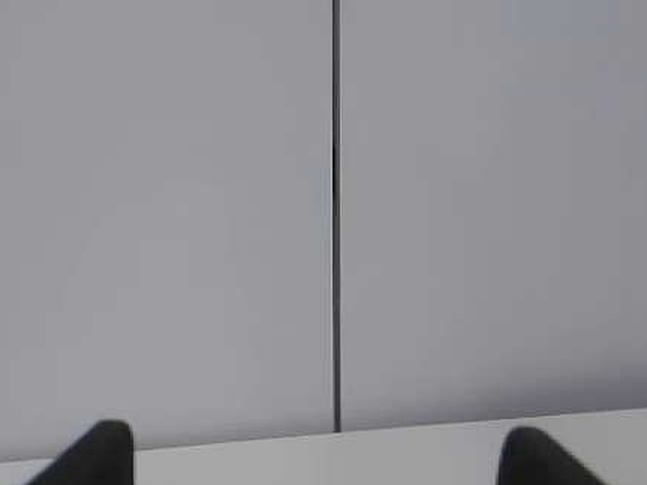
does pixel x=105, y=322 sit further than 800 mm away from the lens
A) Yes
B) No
B

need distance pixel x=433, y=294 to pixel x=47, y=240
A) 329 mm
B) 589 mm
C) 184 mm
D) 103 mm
A

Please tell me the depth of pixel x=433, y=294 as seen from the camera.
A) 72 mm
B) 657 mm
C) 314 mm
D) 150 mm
B

